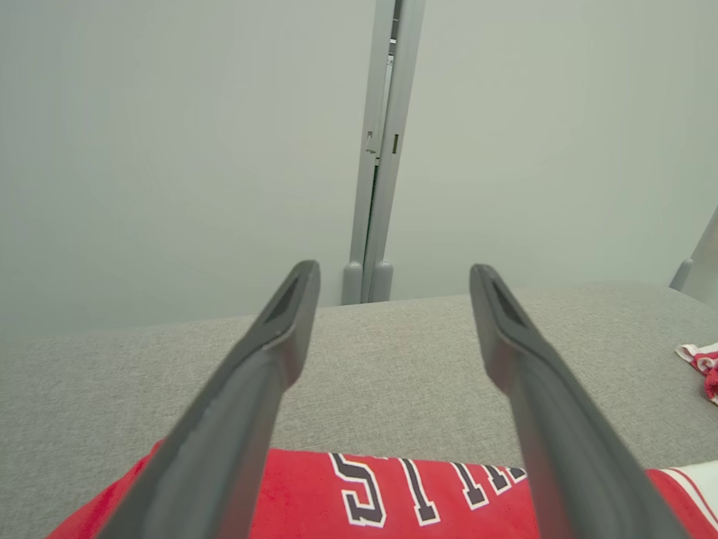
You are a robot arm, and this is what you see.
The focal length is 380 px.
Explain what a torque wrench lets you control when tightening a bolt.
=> It lets you control how much turning force is applied to the bolt.
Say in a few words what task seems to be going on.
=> Handling or folding a garment
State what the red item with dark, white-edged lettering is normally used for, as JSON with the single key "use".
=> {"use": "wearing as clothing"}
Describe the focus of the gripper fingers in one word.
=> Blurry
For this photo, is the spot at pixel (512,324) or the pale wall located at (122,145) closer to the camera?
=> the spot at pixel (512,324)
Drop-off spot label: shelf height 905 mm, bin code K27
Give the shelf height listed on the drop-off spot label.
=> The shelf height is 905 mm.
